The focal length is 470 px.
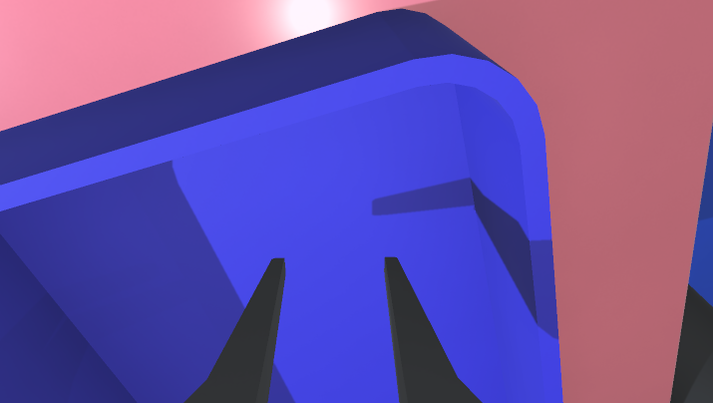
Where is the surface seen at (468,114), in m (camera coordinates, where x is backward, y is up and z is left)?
(-0.134, 0.024, -0.031)

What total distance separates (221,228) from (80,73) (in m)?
0.06

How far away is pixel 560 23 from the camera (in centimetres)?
13.9

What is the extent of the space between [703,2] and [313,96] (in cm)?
12.4

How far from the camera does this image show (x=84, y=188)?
148 mm

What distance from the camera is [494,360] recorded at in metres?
0.20

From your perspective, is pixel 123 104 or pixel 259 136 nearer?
pixel 123 104

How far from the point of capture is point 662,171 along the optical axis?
0.546ft

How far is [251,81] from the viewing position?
0.10 meters

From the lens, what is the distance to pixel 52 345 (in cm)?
16.2

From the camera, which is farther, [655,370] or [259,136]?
[655,370]

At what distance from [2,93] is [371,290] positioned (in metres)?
0.13

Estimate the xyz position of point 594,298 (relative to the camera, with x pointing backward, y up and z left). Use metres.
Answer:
(-0.194, -0.039, -0.096)

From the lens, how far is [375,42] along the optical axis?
10.4cm

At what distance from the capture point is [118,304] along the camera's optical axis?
6.78 inches

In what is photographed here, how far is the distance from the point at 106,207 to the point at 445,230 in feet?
0.37

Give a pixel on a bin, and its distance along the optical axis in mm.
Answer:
(200, 231), 160 mm
